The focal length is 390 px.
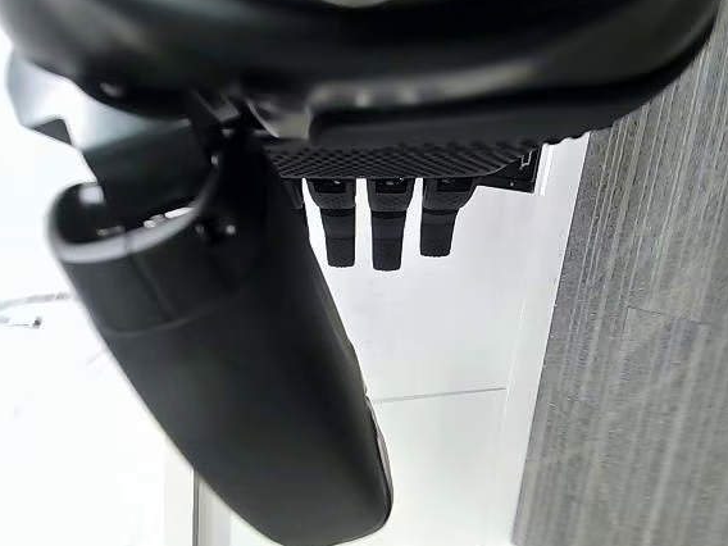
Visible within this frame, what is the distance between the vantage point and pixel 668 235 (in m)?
0.640

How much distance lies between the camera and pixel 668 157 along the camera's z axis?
647 mm

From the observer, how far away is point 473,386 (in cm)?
77.8

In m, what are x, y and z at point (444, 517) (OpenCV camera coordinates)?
(0.170, 0.519, 0.803)

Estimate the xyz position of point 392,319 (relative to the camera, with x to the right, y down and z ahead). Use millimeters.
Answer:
(51, 83, 676)

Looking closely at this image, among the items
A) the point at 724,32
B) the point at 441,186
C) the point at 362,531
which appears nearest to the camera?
the point at 362,531

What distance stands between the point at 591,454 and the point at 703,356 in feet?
0.927

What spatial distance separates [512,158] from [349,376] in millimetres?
54

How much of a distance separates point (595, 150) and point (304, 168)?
86.0cm

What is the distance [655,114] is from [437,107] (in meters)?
0.832

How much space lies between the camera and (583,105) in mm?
53

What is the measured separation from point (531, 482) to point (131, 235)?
3.377 ft

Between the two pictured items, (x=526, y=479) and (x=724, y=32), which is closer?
(x=724, y=32)

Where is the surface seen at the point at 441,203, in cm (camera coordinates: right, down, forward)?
(2.7, -2.4, 13.2)

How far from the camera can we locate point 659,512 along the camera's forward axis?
0.623 m

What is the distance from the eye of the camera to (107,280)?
0.146 feet

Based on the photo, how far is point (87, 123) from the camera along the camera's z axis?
4.6 centimetres

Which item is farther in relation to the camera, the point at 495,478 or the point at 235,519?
the point at 495,478

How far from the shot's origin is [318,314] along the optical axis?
0.189 ft

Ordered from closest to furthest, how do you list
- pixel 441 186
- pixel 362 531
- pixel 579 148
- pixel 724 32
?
pixel 362 531
pixel 441 186
pixel 724 32
pixel 579 148

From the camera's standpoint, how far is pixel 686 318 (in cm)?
60.9

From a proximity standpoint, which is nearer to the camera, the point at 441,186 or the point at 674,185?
the point at 441,186

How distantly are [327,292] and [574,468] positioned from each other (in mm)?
915
